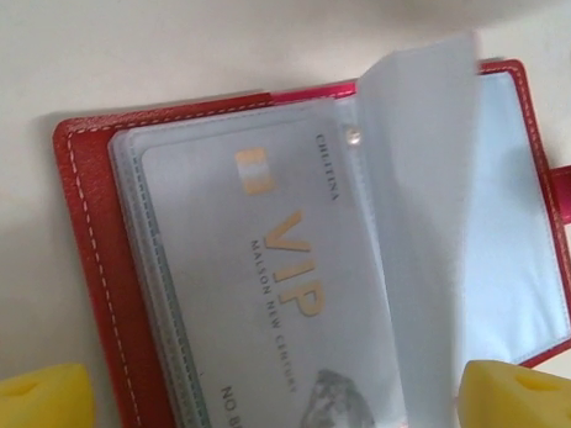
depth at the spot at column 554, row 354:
17.3 cm
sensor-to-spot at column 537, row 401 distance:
7.3 cm
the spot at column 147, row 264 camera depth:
10.9 cm
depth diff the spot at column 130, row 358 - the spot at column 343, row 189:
-2.3 cm
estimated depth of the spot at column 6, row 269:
10.6 cm
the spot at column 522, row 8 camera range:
18.5 cm
